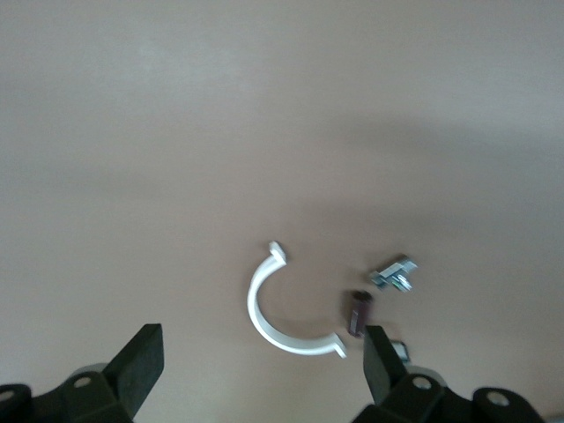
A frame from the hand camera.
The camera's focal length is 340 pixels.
* **viewer distance to the spot at pixel (57, 19):** 39.9 centimetres
* **depth to the spot at pixel (245, 130):** 42.9 centimetres
* **true distance the spot at pixel (536, 170) to the spot at pixel (245, 130):** 37.0 centimetres
